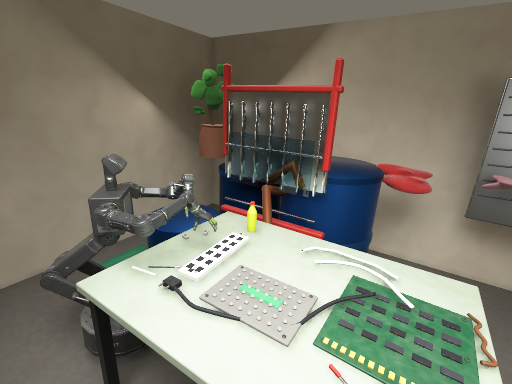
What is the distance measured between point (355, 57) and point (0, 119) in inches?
129.39

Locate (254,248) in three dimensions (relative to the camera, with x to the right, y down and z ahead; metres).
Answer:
(-0.010, 0.360, 1.694)

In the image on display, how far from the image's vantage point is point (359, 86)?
289.5 centimetres

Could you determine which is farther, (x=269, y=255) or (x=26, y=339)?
(x=26, y=339)

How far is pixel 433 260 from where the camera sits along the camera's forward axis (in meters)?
2.909

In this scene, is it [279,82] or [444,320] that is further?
[279,82]

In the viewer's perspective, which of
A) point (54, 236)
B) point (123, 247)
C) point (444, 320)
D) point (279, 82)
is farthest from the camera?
point (279, 82)

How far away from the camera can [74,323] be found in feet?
6.564

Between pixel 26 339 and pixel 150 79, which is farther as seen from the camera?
pixel 150 79

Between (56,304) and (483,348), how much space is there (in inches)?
109.22

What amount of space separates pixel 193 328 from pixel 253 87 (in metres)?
1.772

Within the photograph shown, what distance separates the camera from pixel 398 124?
109.52 inches

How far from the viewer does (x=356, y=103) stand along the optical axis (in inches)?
116.20

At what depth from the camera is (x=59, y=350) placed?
5.848ft

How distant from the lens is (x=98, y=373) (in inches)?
64.76

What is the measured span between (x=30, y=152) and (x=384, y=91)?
340.0cm

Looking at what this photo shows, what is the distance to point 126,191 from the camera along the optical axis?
64.74 inches

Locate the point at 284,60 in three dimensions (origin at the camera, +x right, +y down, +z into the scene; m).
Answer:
(0.351, -1.618, 3.275)

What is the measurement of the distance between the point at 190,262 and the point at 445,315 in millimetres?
1243

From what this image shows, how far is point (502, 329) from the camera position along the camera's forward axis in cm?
212.6

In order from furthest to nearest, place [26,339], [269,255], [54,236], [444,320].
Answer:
[54,236]
[26,339]
[269,255]
[444,320]

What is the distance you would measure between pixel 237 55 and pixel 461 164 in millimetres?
2931

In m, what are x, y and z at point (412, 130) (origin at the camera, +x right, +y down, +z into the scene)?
(1.603, -0.630, 2.728)
